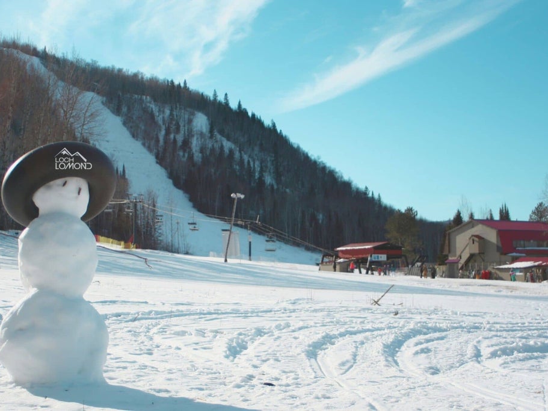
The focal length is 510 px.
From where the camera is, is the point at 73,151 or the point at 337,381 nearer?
the point at 73,151

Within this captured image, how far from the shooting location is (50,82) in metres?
44.7

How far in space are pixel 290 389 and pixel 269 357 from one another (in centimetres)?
204

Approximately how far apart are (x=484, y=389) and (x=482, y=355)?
2.67 metres

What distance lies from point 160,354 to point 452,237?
61896mm

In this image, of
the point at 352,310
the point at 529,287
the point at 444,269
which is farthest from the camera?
the point at 444,269

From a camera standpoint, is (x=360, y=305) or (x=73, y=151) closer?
(x=73, y=151)

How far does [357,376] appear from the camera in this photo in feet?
23.2

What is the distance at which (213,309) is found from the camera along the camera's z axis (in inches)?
516

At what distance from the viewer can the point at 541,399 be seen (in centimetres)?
608

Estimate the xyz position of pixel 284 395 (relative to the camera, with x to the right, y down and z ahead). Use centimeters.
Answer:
(12, 210, 567)

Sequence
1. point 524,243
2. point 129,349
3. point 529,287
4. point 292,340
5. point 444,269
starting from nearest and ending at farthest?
1. point 129,349
2. point 292,340
3. point 529,287
4. point 444,269
5. point 524,243

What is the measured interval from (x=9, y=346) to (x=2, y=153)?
38329 millimetres

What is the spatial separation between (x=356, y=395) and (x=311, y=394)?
0.53 metres

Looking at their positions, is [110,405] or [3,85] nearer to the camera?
[110,405]

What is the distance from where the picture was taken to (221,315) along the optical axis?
12260 mm

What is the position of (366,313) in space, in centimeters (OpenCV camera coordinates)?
(246, 287, 1369)

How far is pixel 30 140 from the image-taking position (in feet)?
127

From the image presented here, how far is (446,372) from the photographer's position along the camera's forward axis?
7701 millimetres

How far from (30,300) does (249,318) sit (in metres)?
7.23

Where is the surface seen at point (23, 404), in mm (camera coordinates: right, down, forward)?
(-2218, 1765, 4503)

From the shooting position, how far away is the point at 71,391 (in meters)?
5.02

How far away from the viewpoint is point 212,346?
8.69 meters
